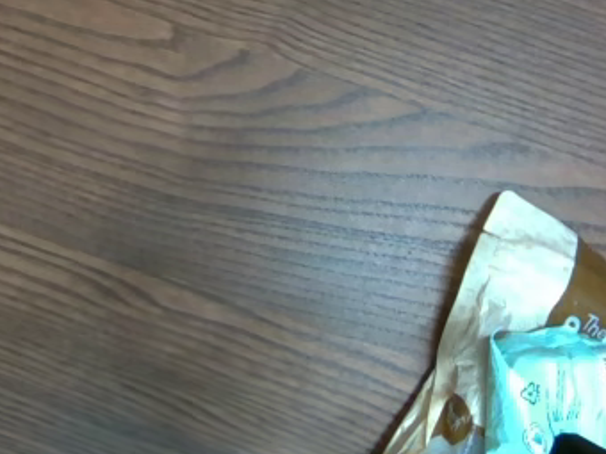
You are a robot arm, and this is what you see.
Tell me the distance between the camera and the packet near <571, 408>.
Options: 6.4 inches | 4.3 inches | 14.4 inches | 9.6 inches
9.6 inches
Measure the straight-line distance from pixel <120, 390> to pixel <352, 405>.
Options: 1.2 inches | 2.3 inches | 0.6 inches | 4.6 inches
4.6 inches
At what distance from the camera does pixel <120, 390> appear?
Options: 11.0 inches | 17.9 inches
11.0 inches
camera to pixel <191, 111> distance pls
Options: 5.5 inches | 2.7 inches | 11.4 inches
11.4 inches
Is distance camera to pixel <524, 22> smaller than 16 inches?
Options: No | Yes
Yes
